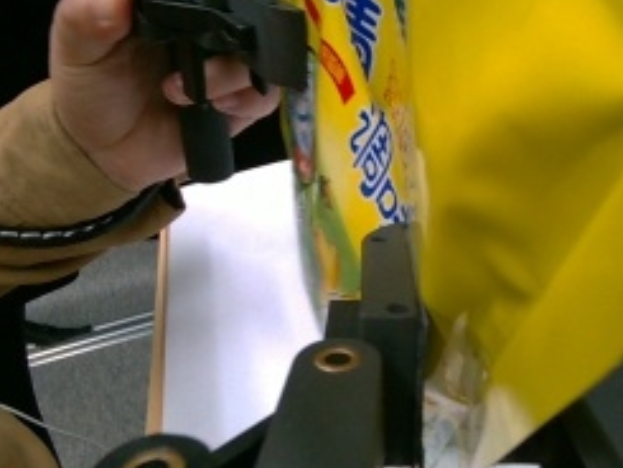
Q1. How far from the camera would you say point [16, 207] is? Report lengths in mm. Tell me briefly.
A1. Measured from the camera, point [16, 207] is 330 millimeters away.

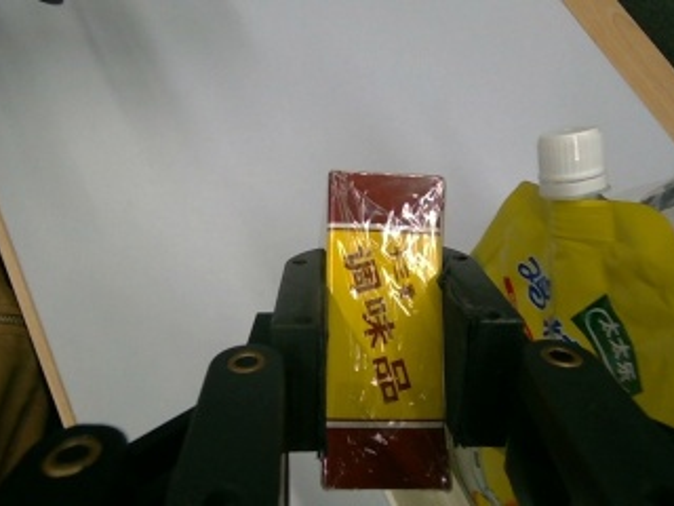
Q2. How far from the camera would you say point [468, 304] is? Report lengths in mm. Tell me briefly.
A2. Measured from the camera, point [468, 304] is 79 millimeters away.

